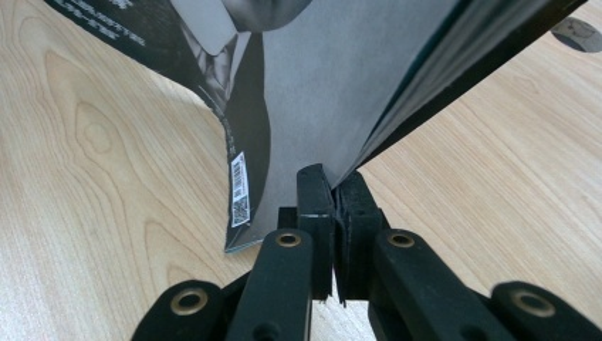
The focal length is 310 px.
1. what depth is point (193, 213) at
I'd estimate 16.8cm.
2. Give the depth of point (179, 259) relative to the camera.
Somewhere near 15.6cm.
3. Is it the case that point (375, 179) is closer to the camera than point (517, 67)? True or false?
True.
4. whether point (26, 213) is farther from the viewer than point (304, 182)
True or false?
True.
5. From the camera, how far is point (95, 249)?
I'd say 15.5cm.
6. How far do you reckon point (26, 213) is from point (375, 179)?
Roughly 19.2cm in a straight line.
